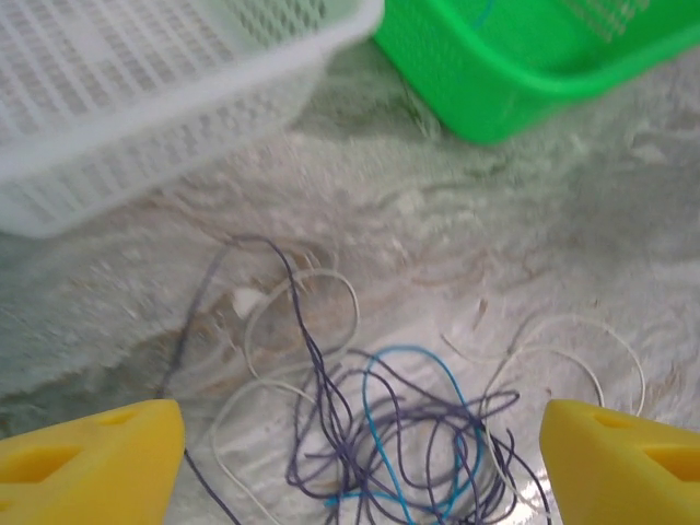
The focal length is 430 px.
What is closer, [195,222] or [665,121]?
[195,222]

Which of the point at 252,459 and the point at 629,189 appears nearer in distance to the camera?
the point at 252,459

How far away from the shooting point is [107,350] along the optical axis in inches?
9.18

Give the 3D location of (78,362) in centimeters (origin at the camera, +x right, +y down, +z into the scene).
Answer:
(-14.9, 5.3, 22.8)

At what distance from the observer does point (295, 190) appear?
29.5 centimetres

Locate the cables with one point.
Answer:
(383,439)

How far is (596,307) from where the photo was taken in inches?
11.77

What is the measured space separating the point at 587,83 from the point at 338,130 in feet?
0.545

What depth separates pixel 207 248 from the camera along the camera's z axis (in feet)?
0.876

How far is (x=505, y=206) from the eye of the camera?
1.055ft

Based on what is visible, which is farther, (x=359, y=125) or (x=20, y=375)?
(x=359, y=125)

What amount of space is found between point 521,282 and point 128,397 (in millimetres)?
252

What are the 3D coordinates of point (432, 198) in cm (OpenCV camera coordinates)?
(5.6, -4.7, 31.3)

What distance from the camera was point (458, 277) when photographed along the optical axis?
0.952 feet

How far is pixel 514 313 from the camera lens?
28.6cm

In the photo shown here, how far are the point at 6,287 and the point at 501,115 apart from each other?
319mm

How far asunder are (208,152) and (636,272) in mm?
316

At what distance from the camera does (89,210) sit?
0.809ft
